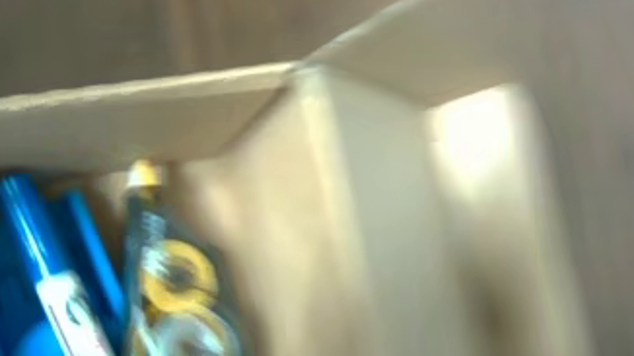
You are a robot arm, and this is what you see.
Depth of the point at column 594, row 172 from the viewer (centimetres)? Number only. 36.1
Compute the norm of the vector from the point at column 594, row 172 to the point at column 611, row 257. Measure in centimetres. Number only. 4.8
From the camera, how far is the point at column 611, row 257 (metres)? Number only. 0.354
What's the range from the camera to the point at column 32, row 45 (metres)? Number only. 0.263
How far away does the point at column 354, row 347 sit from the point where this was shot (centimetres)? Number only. 19.6
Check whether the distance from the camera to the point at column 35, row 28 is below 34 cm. Yes.
